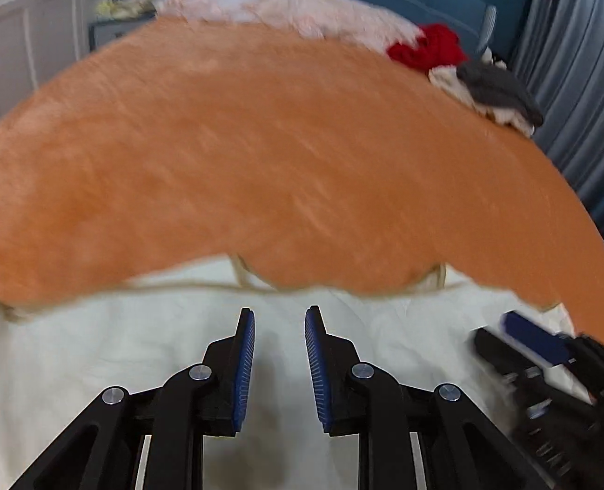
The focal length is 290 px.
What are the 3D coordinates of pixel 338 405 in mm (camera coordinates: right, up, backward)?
(10, -42, -67)

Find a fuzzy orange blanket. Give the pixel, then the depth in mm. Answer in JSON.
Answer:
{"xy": [277, 157], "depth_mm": 332}

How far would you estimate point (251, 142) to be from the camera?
341mm

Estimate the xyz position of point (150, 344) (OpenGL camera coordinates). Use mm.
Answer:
(-87, -58, -143)

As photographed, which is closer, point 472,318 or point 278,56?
point 472,318

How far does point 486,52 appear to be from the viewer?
1223mm

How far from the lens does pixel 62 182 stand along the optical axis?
8.95 inches

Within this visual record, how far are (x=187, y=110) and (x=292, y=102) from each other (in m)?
0.176

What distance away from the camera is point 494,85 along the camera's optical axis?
73.2 cm

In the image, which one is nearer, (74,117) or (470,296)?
(470,296)

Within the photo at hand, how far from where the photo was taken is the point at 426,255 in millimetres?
290

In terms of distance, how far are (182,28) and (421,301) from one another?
1.079 m

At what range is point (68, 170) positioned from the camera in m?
0.240

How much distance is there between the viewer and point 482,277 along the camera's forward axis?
293 mm

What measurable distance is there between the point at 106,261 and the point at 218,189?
0.431 feet

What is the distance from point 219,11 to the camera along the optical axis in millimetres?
810

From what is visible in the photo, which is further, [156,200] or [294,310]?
[156,200]

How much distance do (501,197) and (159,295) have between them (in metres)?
0.548
